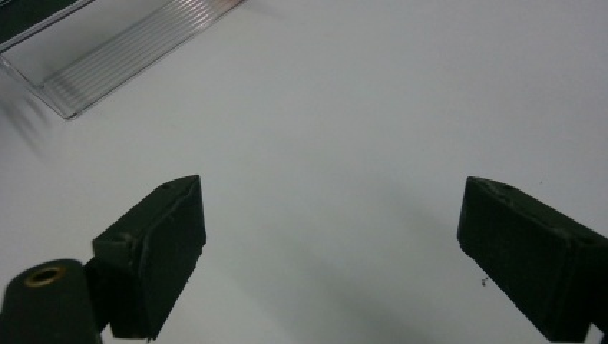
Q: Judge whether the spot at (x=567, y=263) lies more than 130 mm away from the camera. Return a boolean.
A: False
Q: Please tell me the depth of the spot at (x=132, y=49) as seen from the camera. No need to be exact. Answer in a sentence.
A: It's roughly 331 mm from the lens.
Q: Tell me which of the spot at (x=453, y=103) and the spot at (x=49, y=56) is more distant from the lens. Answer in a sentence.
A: The spot at (x=49, y=56) is farther.
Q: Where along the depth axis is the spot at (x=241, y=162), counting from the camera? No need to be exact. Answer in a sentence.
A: The spot at (x=241, y=162) sits about 222 mm away.
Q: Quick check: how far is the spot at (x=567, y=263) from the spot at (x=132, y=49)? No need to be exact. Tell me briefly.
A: approx 388 mm
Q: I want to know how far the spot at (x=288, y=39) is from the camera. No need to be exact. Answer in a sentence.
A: The spot at (x=288, y=39) sits about 296 mm away.
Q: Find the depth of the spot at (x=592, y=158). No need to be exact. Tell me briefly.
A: About 177 mm from the camera.
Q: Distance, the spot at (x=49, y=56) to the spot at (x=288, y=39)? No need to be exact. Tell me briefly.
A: Roughly 282 mm in a straight line.
